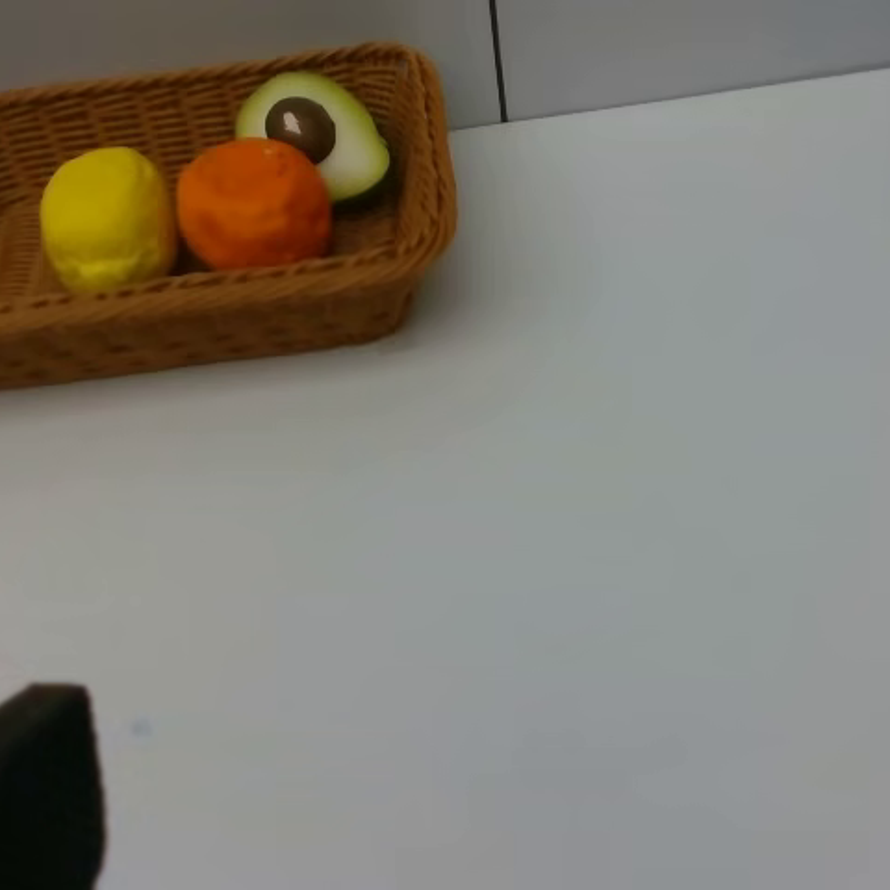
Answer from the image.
Query: How far should the end effector advance along its axis to be level with the basket at 199,327? Roughly is fine.
Result: approx. 397 millimeters
Query: How far does the basket at 199,327 sit to either side of the jaws? Roughly is fine.
Result: 145 millimeters to the left
